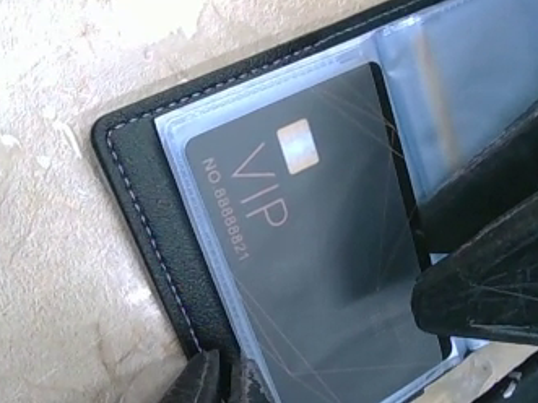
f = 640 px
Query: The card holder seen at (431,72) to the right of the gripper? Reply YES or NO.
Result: YES
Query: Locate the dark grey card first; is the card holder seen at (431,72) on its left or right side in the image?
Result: right
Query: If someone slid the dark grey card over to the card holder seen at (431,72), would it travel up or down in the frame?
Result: up
